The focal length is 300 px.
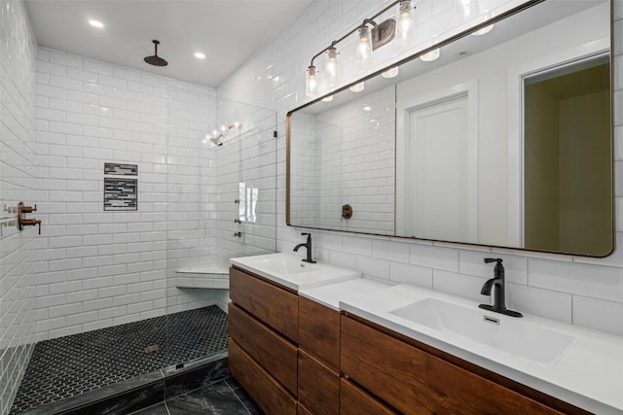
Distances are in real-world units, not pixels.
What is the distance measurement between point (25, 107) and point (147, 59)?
3.35ft

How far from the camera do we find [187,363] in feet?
7.03

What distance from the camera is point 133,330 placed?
2900 mm

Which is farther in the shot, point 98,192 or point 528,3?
point 98,192

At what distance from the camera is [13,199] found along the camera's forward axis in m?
1.82

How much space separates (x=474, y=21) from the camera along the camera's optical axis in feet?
4.16

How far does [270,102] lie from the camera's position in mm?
2670

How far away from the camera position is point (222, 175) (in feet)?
9.56

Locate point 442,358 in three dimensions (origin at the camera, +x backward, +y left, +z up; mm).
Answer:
(-874, -381, -439)

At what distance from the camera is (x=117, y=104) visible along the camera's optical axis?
10.1 ft

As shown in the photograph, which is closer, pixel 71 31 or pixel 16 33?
pixel 16 33

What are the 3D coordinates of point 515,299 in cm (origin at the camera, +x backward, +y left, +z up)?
(-113, -77, -35)

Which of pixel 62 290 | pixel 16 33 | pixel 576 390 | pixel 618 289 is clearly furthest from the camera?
pixel 62 290

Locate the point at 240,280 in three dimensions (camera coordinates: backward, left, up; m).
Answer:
(-1.97, 0.46, -0.48)

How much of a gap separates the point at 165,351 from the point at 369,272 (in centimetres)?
187

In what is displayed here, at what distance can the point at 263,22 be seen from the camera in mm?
2398

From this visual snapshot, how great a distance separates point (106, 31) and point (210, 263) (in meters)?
2.15

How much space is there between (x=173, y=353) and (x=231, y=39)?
8.71 ft

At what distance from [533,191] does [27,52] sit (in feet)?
11.1

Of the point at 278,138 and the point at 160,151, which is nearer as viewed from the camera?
the point at 278,138

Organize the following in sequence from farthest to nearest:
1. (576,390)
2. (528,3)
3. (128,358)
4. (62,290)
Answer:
(62,290), (128,358), (528,3), (576,390)

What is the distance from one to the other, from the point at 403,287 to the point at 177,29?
103 inches

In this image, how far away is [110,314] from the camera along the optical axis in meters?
3.03
